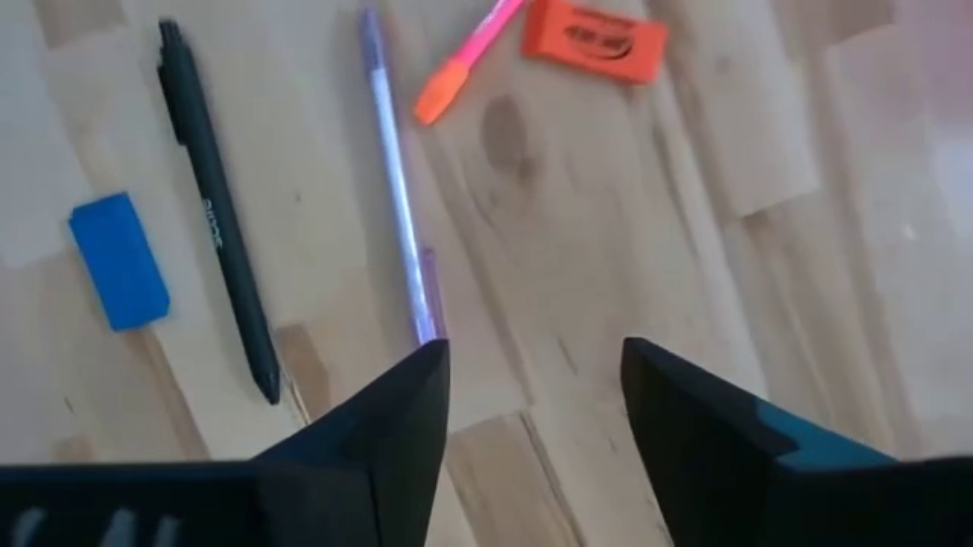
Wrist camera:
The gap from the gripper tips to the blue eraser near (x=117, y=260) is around 6.8 inches.
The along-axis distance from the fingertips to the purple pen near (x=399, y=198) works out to 3.5 inches.
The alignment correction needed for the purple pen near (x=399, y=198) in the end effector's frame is 1.8 inches left and 0.7 inches up.
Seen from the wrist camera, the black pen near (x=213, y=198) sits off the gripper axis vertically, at 0.7 inches up.
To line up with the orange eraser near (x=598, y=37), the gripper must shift right.
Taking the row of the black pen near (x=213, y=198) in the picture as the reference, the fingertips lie below it.
